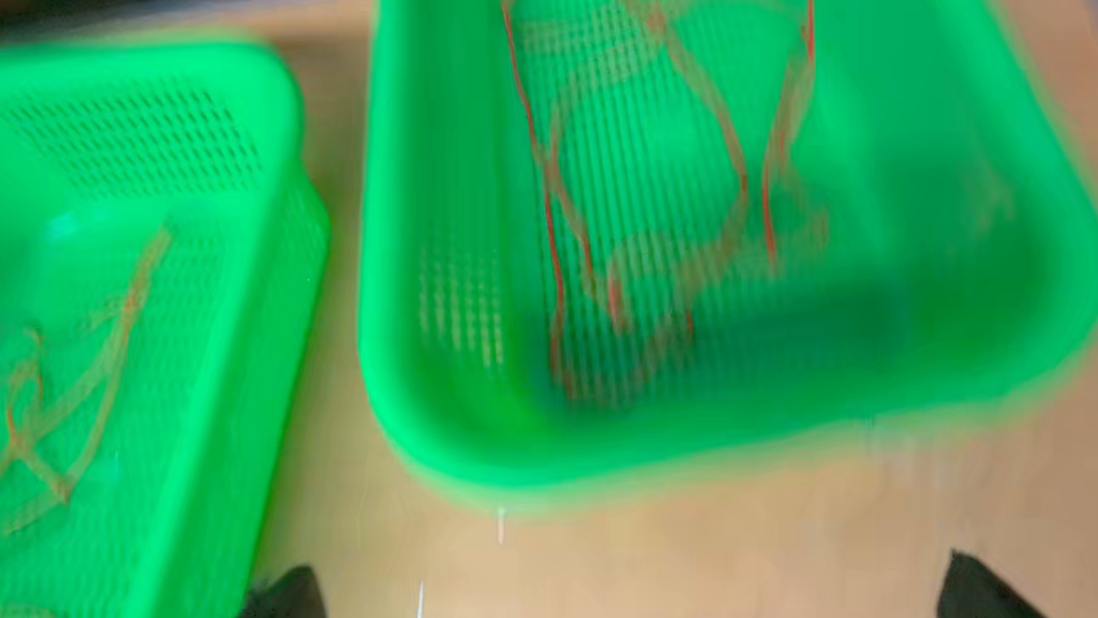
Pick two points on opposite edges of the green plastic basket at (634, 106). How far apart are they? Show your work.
Physical size ≈ 26.2 cm
Endpoints: (368, 159), (1001, 33)
Size in the image = √((1001 - 368)² + (159 - 33)²) = 645 px
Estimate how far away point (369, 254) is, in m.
0.241
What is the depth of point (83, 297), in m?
0.368
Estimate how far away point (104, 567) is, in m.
0.298
